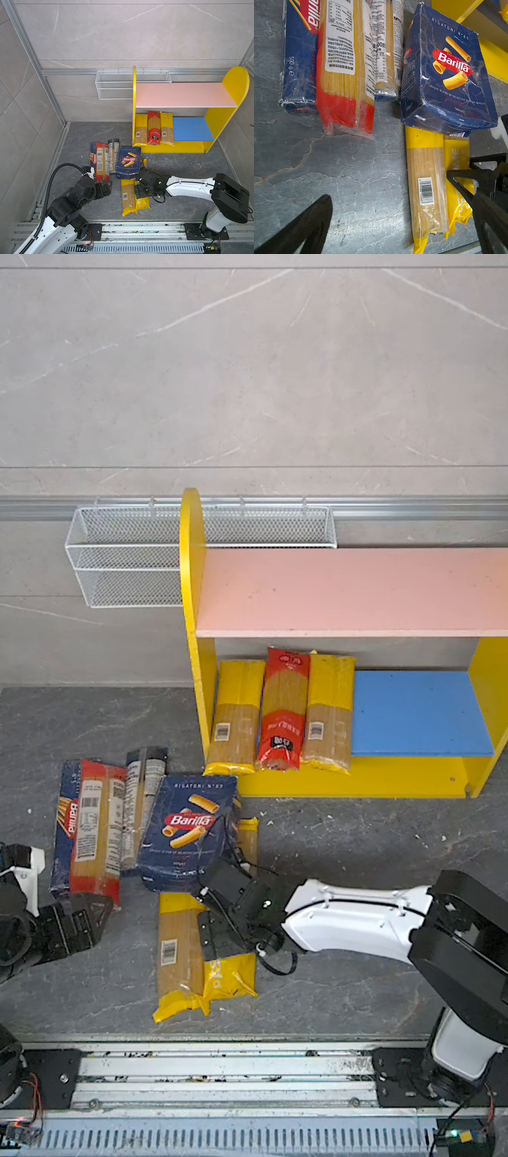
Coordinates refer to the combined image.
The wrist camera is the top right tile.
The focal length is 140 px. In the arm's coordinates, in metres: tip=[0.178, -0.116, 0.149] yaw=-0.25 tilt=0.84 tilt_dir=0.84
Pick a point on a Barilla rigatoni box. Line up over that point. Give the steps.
Barilla rigatoni box: pixel (448, 72)
Where the gripper would land: (357, 180)
Gap right in the picture ≈ 0.117 m
Gap up in the picture ≈ 0.156 m
Picture right, in the arm's axes = (cos(yaw), sin(yaw)) = (cos(-0.25), sin(-0.25)) = (0.969, -0.247)
Picture up, in the arm's axes = (-sin(yaw), cos(yaw)) = (0.247, 0.969)
Move = gap right · picture right + gap up · picture up = 0.117 · (0.969, -0.247) + 0.156 · (0.247, 0.969) = (0.152, 0.122) m
Target = tip + move = (0.178, -0.116) + (0.152, 0.122) = (0.330, 0.006) m
Length of the move = √(0.152² + 0.122²) = 0.195 m
Lined up to begin with (within 0.02 m)? 0.195 ≥ 0.02, so no
